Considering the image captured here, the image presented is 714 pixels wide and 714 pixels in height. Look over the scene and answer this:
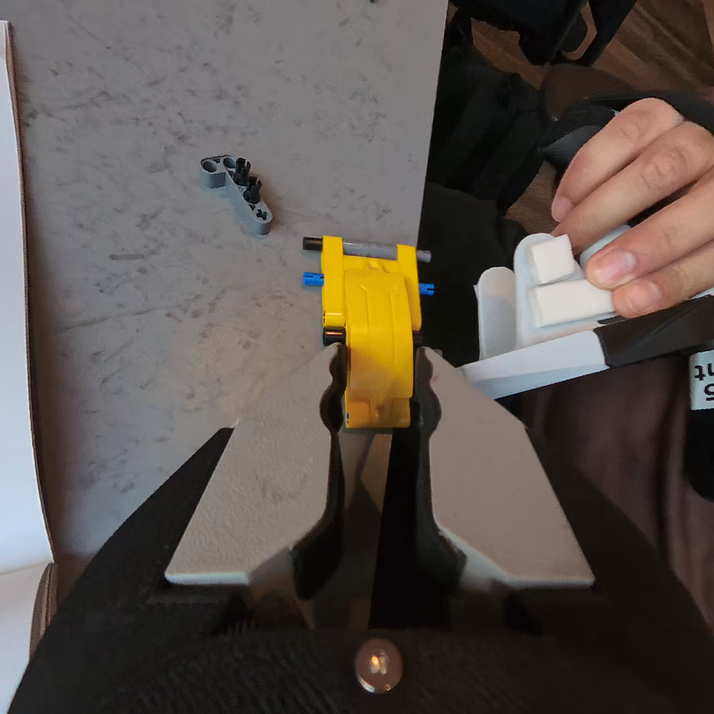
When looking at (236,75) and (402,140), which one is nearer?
(236,75)

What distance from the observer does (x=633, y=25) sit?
2287 millimetres

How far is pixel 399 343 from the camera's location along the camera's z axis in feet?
0.469

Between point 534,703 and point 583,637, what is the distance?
14 millimetres

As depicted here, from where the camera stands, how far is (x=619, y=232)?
0.167 meters

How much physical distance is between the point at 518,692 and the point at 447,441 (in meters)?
0.050

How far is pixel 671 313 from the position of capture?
0.136 metres

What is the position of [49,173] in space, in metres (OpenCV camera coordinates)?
(-0.101, -0.059, 0.145)

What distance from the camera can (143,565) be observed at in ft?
0.213

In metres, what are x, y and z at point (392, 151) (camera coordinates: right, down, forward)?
(0.020, -0.104, 0.213)

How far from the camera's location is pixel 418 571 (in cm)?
14.0

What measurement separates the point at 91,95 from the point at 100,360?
0.103 meters

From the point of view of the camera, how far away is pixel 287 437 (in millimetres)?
92

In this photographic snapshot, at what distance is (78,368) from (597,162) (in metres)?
0.209

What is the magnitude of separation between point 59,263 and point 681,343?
0.209 meters

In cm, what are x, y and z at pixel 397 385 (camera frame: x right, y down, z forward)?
(1.6, 1.1, 14.5)

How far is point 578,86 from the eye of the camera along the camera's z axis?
291 millimetres

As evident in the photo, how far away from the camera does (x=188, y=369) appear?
0.452 feet

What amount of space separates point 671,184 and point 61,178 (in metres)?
0.220
